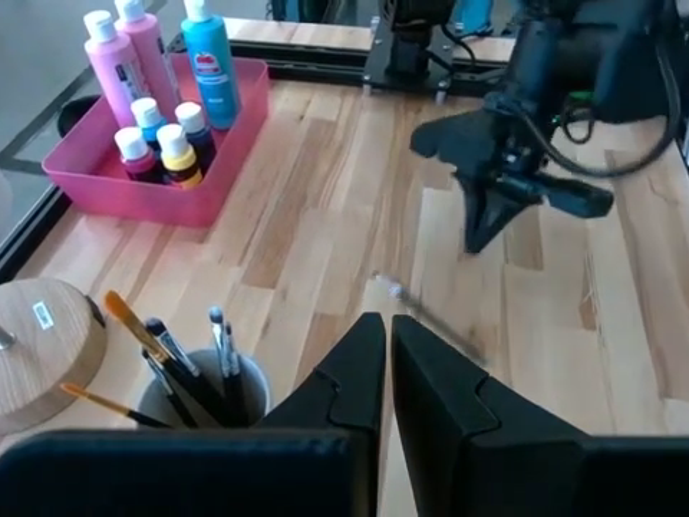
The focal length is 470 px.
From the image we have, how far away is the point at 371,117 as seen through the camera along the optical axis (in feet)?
2.14

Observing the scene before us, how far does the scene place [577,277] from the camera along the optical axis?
473 mm

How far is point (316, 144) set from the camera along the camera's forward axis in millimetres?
615

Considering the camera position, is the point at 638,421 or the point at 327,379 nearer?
the point at 327,379

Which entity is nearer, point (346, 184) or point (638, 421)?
point (638, 421)

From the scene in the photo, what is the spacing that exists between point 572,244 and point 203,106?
1.682 feet

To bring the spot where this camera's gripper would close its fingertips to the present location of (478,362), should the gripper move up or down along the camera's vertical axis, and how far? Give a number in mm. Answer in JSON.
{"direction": "down", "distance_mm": 74}

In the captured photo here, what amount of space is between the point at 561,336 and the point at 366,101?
0.42 metres

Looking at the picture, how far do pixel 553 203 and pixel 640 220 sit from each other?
0.23 m

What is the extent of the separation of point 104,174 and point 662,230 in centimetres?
65.6

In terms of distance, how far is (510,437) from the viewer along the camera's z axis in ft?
0.18

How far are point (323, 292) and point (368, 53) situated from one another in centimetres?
44.5

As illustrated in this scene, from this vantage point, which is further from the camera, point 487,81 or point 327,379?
point 487,81

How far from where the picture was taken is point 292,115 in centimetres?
65.6

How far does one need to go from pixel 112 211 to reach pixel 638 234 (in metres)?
0.59

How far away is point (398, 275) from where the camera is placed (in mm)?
479

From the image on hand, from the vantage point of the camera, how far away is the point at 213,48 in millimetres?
547

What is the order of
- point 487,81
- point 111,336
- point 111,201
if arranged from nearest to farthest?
point 111,336 → point 111,201 → point 487,81

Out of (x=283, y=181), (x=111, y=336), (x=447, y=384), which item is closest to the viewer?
(x=447, y=384)

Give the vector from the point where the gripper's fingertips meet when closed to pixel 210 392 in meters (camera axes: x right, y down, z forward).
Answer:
(-0.100, 0.070, 0.202)

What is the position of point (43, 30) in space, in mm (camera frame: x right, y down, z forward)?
(-1824, -1380, 2797)

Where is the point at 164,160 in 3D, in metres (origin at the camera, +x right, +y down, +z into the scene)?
(-0.188, -0.103, 0.485)

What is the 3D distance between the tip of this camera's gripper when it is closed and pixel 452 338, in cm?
34.0

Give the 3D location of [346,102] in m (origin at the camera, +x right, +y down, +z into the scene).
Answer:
(0.003, -0.226, 0.674)

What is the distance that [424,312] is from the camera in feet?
1.48

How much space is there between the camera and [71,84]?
2414 millimetres

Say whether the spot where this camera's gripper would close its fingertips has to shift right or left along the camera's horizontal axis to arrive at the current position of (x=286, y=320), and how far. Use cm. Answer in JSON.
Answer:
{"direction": "left", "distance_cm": 6.6}
